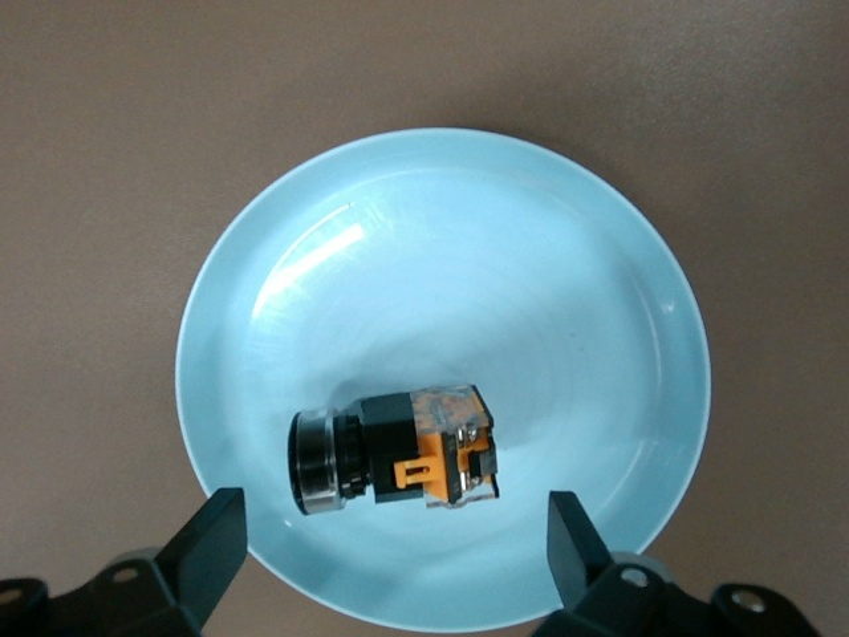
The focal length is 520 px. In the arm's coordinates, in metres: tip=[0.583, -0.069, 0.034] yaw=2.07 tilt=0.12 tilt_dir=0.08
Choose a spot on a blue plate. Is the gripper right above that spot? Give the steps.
Blue plate: pixel (446, 373)
Where the gripper would land: (398, 508)
Offset right in the picture ≈ 0.016 m
Offset up in the picture ≈ 0.037 m
Picture right, in the arm's axes = (cos(yaw), sin(yaw)) = (cos(2.07), sin(2.07)) = (-0.479, 0.878)
Picture up, in the arm's axes = (-sin(yaw), cos(yaw)) = (-0.878, -0.479)
Move = offset right × picture right + offset up × picture up = 0.016 × (-0.479, 0.878) + 0.037 × (-0.878, -0.479) = (-0.040, -0.004) m
Goal = tip + move = (0.583, -0.069) + (-0.040, -0.004) = (0.543, -0.073) m
Length of the move = √((-0.040)² + (-0.004)²) = 0.040 m
Lined up (within 0.02 m)? 0.040 ≥ 0.02, so no
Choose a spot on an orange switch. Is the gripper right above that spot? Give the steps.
Orange switch: pixel (397, 449)
Where the gripper would land: (398, 508)
Offset right in the picture ≈ 0.001 m
Offset up in the picture ≈ 0.022 m
Picture right, in the arm's axes = (cos(yaw), sin(yaw)) = (cos(2.07), sin(2.07)) = (-0.479, 0.878)
Picture up, in the arm's axes = (-sin(yaw), cos(yaw)) = (-0.878, -0.479)
Move = offset right × picture right + offset up × picture up = 0.001 × (-0.479, 0.878) + 0.022 × (-0.878, -0.479) = (-0.020, -0.010) m
Goal = tip + move = (0.583, -0.069) + (-0.020, -0.010) = (0.563, -0.079) m
Length of the move = √((-0.020)² + (-0.010)²) = 0.022 m
Lined up (within 0.02 m)? 0.022 ≥ 0.02, so no
